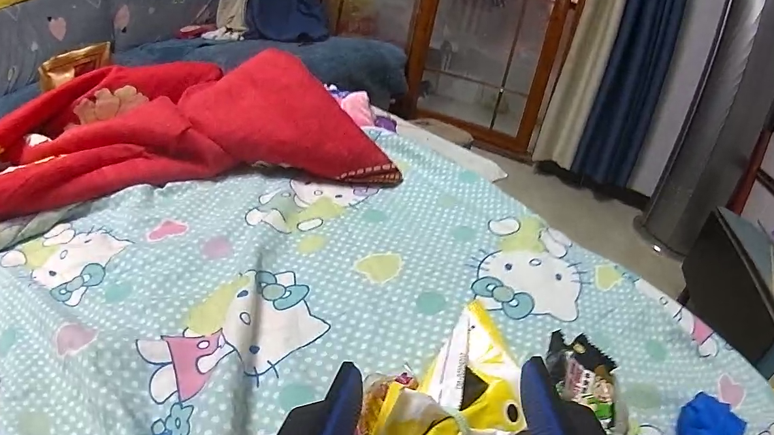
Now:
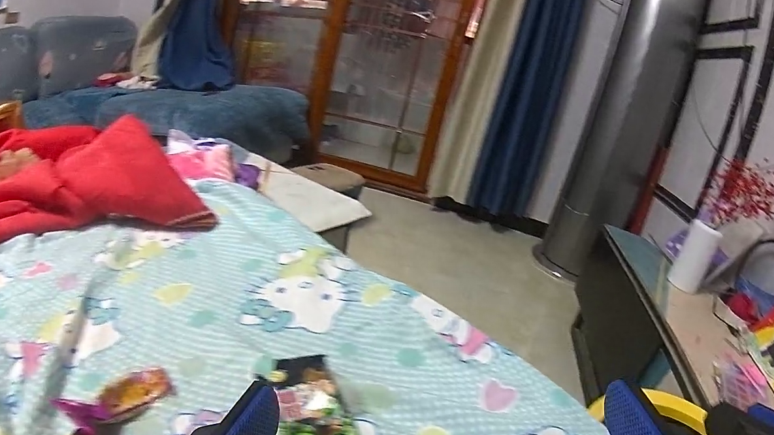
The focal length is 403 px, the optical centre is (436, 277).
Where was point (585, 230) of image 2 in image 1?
[689, 208]
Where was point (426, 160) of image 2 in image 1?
[529, 122]
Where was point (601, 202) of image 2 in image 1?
[706, 182]
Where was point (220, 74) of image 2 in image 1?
[313, 26]
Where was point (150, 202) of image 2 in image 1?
[316, 150]
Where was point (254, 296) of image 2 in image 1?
[481, 274]
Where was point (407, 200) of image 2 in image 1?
[510, 161]
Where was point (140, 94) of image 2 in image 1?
[229, 44]
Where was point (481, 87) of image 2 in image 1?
[589, 52]
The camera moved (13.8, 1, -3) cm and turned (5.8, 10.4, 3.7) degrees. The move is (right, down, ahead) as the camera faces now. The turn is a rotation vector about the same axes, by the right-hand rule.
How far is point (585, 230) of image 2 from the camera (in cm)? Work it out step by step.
Match in image 1: (689, 208)
Lens distortion: too large to triangulate
Depth ≈ 182.3 cm
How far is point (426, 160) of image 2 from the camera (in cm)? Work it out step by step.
Match in image 1: (529, 122)
Lens distortion: too large to triangulate
Depth ≈ 234.9 cm
